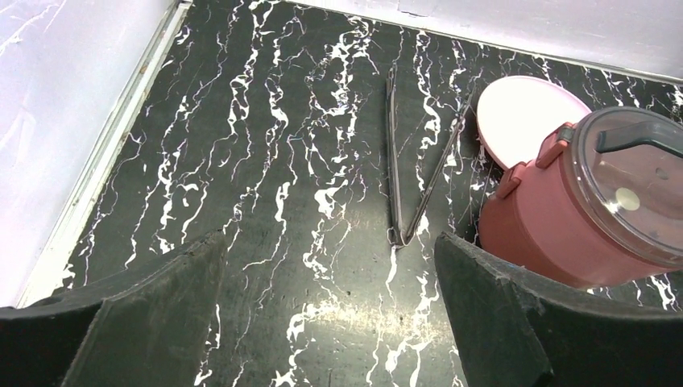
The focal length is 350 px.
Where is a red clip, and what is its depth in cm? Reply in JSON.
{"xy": [511, 181], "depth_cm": 35.5}
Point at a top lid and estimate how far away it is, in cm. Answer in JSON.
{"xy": [627, 141], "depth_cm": 26.2}
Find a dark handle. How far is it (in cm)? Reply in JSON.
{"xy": [653, 133], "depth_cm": 25.6}
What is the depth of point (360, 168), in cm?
45.8
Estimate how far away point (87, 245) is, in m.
0.371
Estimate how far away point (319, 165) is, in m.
0.451
